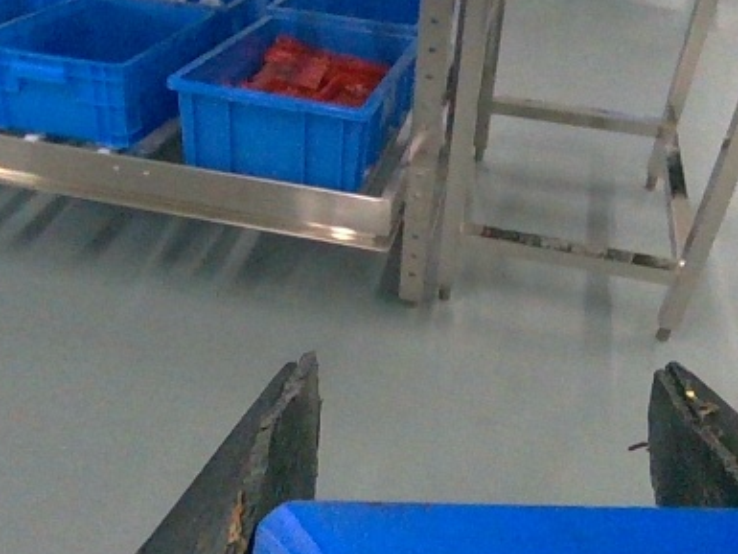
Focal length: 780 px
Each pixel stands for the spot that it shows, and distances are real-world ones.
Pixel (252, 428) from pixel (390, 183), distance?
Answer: approximately 1.30 meters
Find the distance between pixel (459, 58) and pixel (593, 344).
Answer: approximately 0.67 meters
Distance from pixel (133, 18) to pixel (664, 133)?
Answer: approximately 1.29 meters
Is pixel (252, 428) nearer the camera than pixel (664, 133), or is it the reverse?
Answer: pixel (252, 428)
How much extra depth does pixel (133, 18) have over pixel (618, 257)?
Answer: approximately 0.25 meters
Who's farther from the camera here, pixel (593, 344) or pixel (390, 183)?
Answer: pixel (593, 344)
